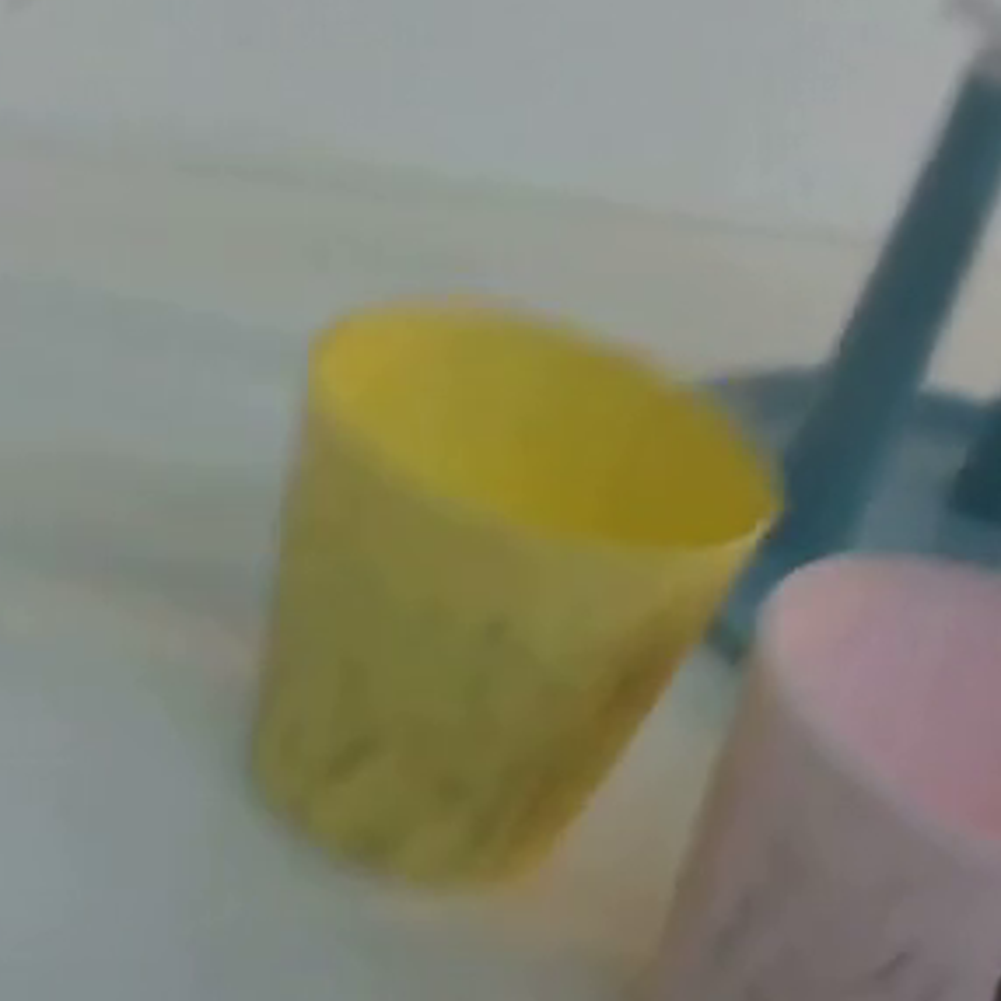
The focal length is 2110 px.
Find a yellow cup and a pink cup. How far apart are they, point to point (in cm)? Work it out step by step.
Yellow cup: at (425, 579), depth ≈ 31.8 cm
Pink cup: at (971, 782), depth ≈ 33.4 cm
Difference across the image ≈ 9.2 cm
Depth difference = 33.4 − 31.8 = 1.6 cm
Distance = √(difference across the image² + depth difference²) = √(9.2² + 1.6²) = 9.3 cm
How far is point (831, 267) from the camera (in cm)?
67.5
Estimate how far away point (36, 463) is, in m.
0.443
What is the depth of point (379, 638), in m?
0.330
